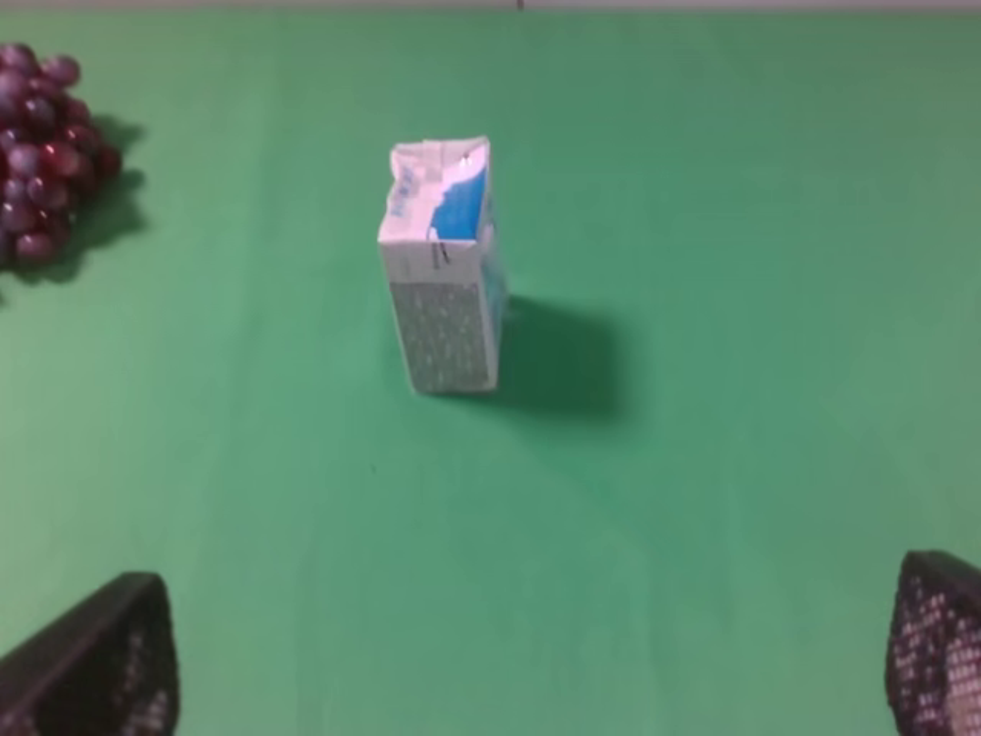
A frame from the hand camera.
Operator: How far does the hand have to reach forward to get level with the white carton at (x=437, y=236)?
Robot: 26.6 centimetres
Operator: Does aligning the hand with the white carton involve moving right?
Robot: no
